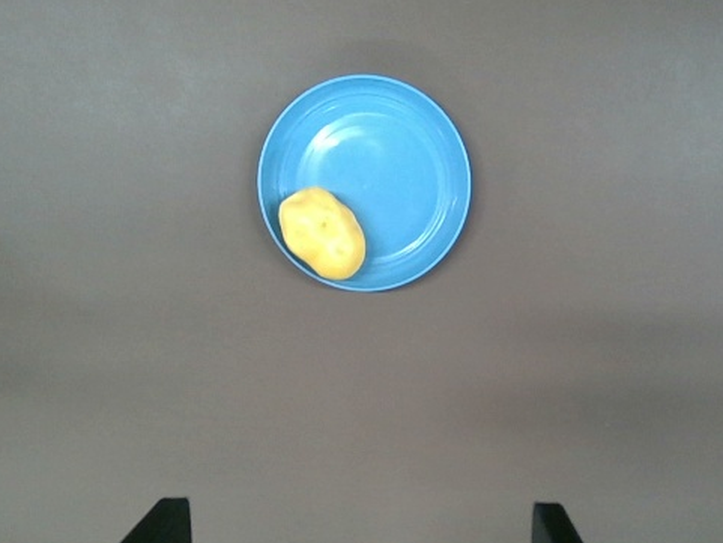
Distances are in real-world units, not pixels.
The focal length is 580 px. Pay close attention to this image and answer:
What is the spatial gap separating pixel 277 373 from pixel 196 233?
16.4 cm

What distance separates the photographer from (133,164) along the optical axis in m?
0.587

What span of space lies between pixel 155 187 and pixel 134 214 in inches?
1.38

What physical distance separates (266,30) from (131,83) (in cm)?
13.8

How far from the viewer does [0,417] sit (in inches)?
25.24

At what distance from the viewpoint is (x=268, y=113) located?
22.47 inches

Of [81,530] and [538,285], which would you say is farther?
[81,530]

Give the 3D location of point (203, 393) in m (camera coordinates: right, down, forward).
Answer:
(-0.166, 0.129, 0.622)

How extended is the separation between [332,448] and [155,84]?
0.405 meters

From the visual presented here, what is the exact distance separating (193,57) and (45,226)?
22.3cm

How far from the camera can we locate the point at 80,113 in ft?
1.911

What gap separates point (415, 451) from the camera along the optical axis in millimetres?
618

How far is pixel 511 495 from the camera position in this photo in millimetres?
619

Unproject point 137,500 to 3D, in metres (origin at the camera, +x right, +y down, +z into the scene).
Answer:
(-0.247, 0.254, 0.648)

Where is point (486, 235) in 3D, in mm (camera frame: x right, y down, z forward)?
(125, -36, 576)

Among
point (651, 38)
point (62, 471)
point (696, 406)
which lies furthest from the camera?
point (62, 471)

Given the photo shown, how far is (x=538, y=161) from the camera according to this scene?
0.561 m

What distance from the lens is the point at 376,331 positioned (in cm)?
59.9

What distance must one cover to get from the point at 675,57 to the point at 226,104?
0.428 m

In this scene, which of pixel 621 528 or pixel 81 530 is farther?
pixel 81 530

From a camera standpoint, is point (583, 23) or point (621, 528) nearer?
point (583, 23)

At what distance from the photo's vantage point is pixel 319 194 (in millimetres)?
541

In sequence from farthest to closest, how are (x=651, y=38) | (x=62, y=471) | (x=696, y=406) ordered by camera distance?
(x=62, y=471)
(x=696, y=406)
(x=651, y=38)
